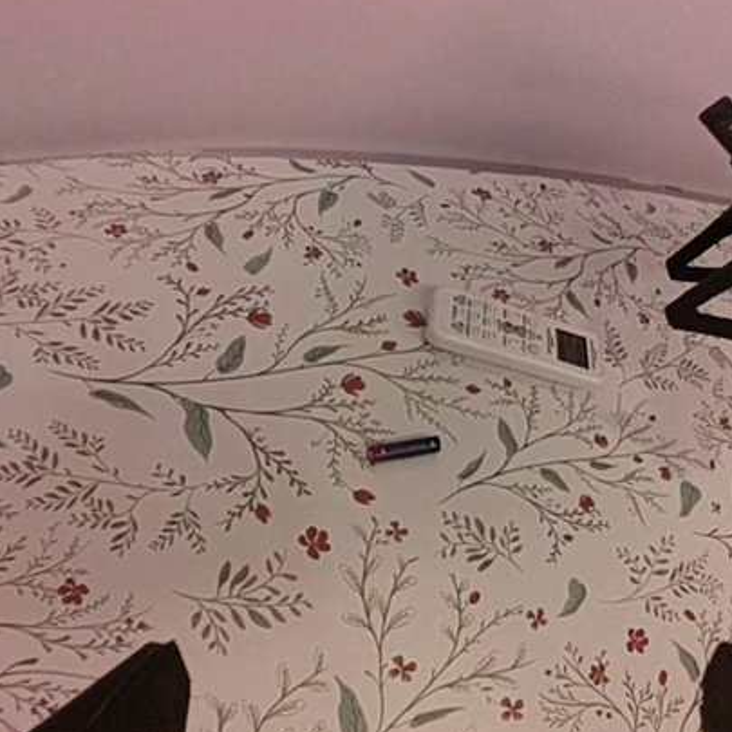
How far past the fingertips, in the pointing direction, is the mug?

no mug visible

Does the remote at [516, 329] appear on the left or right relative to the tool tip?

right

